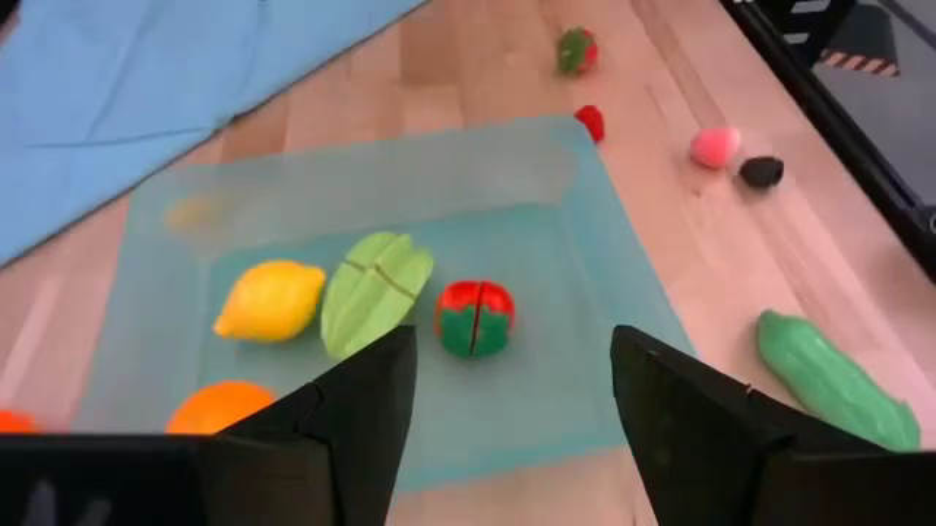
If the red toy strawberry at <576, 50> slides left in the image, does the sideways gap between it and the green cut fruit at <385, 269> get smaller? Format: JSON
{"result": "yes"}
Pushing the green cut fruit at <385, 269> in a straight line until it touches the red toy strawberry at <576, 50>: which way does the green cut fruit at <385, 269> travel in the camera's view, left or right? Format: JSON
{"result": "right"}
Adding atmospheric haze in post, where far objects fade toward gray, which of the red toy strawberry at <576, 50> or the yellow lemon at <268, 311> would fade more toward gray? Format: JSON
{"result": "the red toy strawberry"}
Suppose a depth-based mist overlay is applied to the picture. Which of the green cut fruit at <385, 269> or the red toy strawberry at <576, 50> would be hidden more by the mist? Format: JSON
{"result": "the red toy strawberry"}
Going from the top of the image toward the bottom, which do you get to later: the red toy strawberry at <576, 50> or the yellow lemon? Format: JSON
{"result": "the yellow lemon"}
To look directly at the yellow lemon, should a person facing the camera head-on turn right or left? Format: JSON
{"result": "right"}
